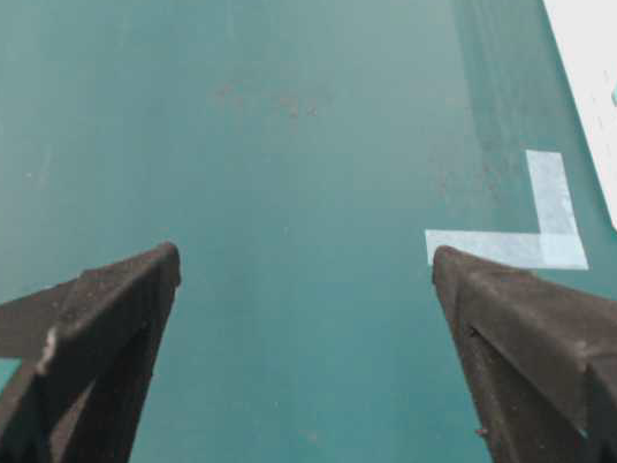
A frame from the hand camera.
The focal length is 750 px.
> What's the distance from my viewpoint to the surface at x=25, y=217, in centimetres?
I'd say 30.3 cm.
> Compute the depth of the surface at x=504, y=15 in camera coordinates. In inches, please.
It's 16.5 in away.
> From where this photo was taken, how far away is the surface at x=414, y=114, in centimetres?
Its depth is about 36.8 cm.
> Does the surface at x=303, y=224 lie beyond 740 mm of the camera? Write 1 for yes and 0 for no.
0
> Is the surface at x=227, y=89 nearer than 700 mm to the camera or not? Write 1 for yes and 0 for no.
1
